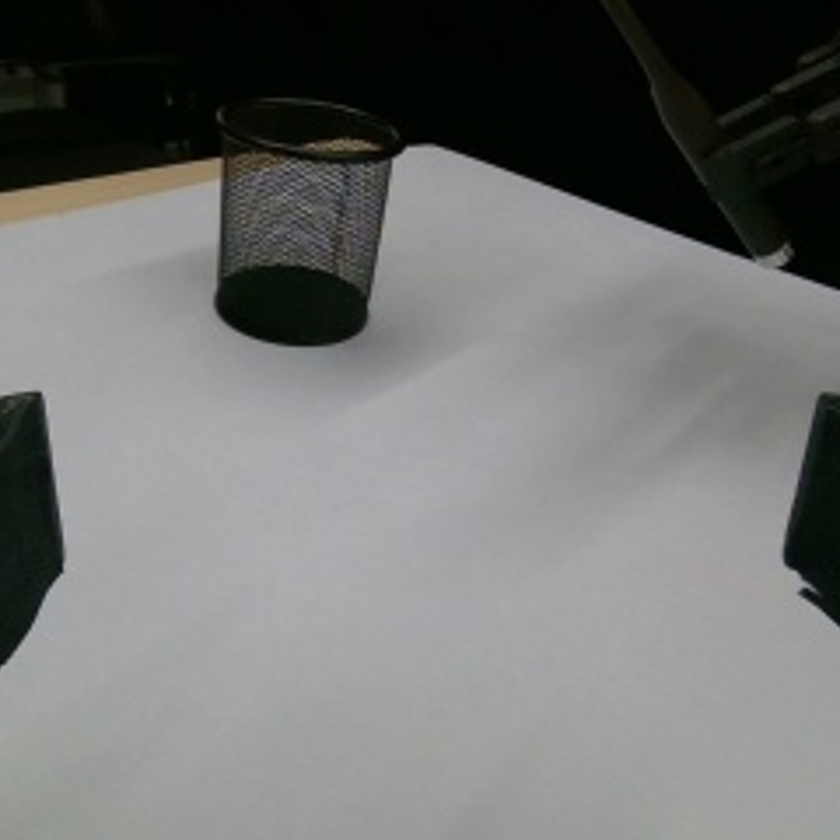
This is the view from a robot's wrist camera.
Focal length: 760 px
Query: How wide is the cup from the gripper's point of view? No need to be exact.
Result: 8 cm
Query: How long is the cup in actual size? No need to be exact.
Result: 13 cm
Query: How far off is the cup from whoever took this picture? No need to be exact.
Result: 33 cm
